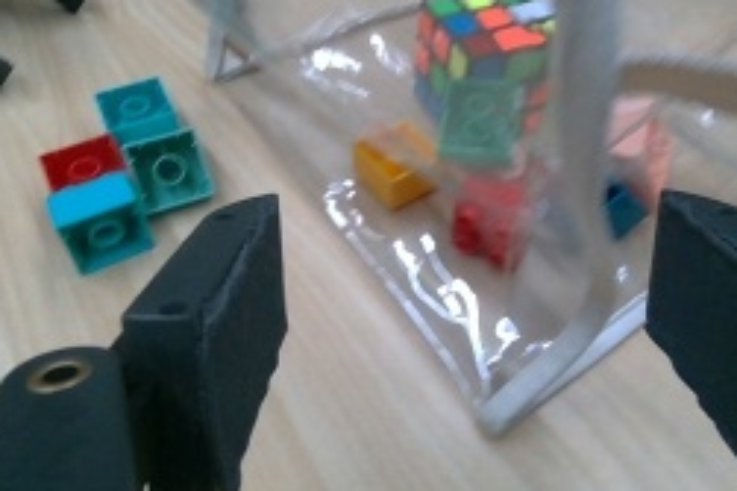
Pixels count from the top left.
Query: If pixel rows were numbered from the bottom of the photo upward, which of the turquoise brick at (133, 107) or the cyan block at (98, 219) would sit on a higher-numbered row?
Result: the turquoise brick
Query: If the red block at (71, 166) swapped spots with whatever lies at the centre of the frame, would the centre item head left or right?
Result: left
